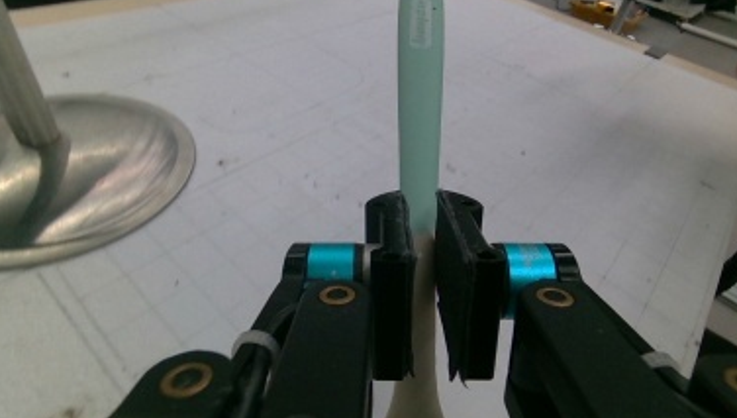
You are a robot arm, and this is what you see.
(1) Compute the norm of the vector from the spot at pixel (683, 38) to the spot at pixel (171, 391). Report lengths in m. No need to be exact. Leave out the unit.
Solution: 3.33
(2) From the camera's point of view, how much farther is the spot at pixel (687, 103) than the spot at pixel (181, 146), in m? No need to be exact. Leave out the unit.
Solution: 0.14
(3) Give me the depth of the spot at pixel (683, 38). Report lengths in m. No need to be exact. Leave out the unit.
Solution: 2.53
(4) I'd like to know the distance between the spot at pixel (704, 309) and the spot at pixel (181, 146). Report lengths in m. No need to be exact. Leave out the unit.
Solution: 0.31
